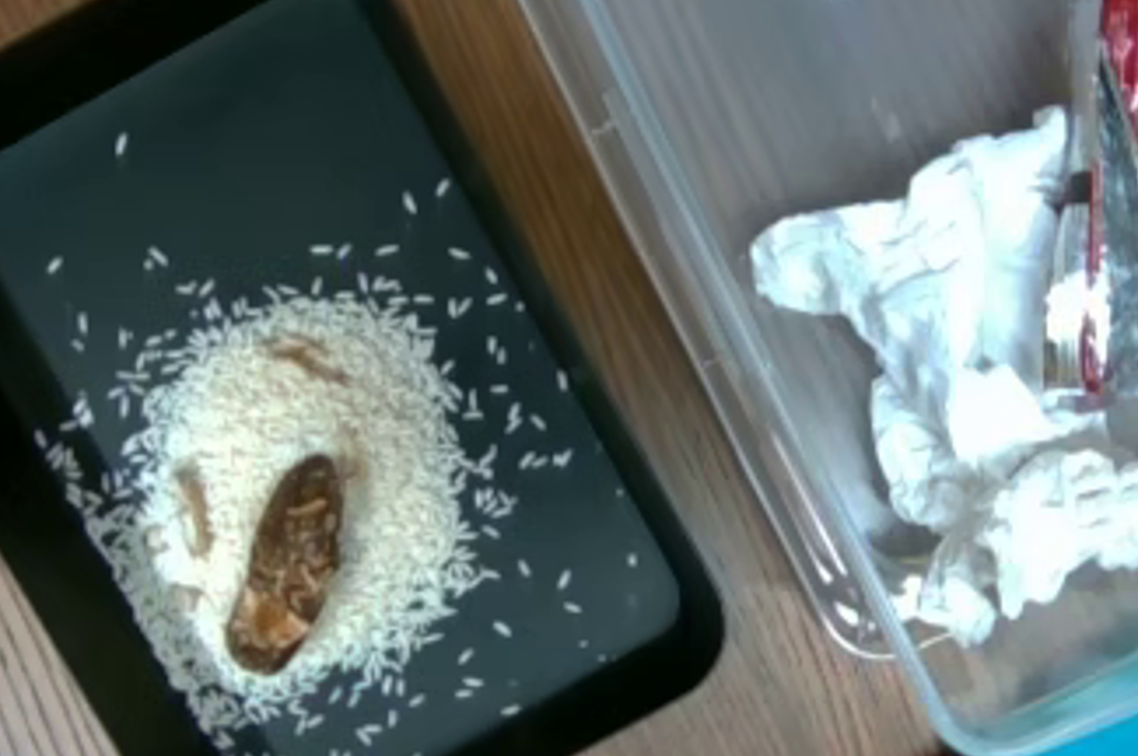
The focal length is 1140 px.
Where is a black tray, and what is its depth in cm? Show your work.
Location: (236, 64)
Edges: (5, 558), (529, 268)
Apparent size = √((529 - 5)² + (558 - 268)²) = 599 px
Actual size ≈ 19.2 cm
Depth = focal length · actual size / apparent size = 1140 · 19.2 / 599 = 36.5 cm
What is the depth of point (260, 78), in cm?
36.9
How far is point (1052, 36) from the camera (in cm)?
37.8
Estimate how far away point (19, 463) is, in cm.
37.2
